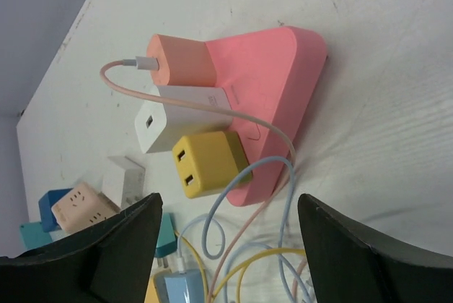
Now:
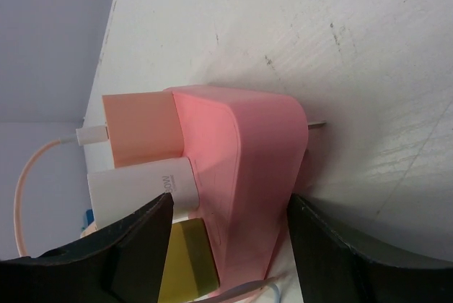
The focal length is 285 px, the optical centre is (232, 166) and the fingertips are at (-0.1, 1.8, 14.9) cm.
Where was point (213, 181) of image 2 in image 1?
[257, 91]
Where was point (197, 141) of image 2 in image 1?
[238, 68]
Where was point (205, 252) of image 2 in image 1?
[239, 152]
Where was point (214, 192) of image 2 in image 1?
[257, 99]
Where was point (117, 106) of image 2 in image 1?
[169, 42]
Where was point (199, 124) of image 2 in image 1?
[243, 55]
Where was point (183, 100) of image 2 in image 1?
[222, 42]
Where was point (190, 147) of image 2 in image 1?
[227, 77]
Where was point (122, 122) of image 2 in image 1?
[174, 55]
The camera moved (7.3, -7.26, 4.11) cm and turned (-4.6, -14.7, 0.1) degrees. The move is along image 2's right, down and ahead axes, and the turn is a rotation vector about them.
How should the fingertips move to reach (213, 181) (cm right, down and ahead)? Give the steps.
In image 1: (257, 91)
Lens distortion: small
Without the rotation = (257, 91) rotated by (4.6, 14.7, -0.1) degrees = (336, 60)
Parallax in x = 336 - 213 = 123 px
Pixels from centre = 336 - 232 = 104 px
Depth = (focal length * move right - pixels from centre * move ahead) / parallax = (285 * 7.3 - 104 * 4.11) / 123 = (2080.5 - 427.44) / 123 = 1653.06 / 123 = 13.4 cm
Right of the camera = (x - centre x) * depth / focal length = (213 - 232) * 13.4 / 285 = -0.9 cm
Down from the camera = (y - centre y) * depth / focal length = (181 - 166) * 13.4 / 285 = 0.7 cm
Offset = (right, down, depth) - fingertips = (-0.9, 0.7, 13.4) - (-0.1, 1.8, 14.9) = (-0.8, -1.1, -1.5) cm
Between the fingers? no
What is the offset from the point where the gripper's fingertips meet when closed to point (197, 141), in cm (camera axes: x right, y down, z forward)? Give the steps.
In image 1: (238, 68)
Lens distortion: small
Without the rotation = (238, 68) rotated by (4.6, 14.7, -0.1) degrees = (315, 37)
Parallax in x = 315 - 197 = 118 px
Pixels from centre = 315 - 232 = 83 px
Depth = (focal length * move right - pixels from centre * move ahead) / parallax = (285 * 7.3 - 83 * 4.11) / 118 = (2080.5 - 341.13) / 118 = 1739.37 / 118 = 14.7 cm
Right of the camera = (x - centre x) * depth / focal length = (197 - 232) * 14.7 / 285 = -1.8 cm
Down from the camera = (y - centre y) * depth / focal length = (141 - 166) * 14.7 / 285 = -1.3 cm
Offset = (right, down, depth) - fingertips = (-1.8, -1.3, 14.7) - (-0.1, 1.8, 14.9) = (-1.7, -3.1, -0.2) cm
Between the fingers? no
